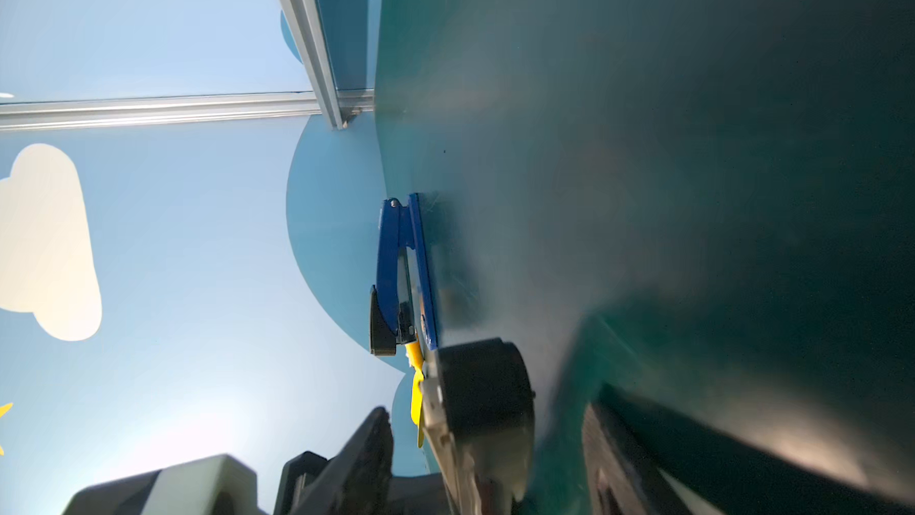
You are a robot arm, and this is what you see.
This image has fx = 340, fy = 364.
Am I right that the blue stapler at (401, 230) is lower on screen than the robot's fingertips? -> no
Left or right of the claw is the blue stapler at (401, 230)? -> left
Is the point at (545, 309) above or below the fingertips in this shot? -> above
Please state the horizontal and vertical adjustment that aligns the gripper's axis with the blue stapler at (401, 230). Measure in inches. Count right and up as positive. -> (-2.9, -2.7)
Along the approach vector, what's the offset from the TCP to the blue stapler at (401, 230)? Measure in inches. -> 9.4
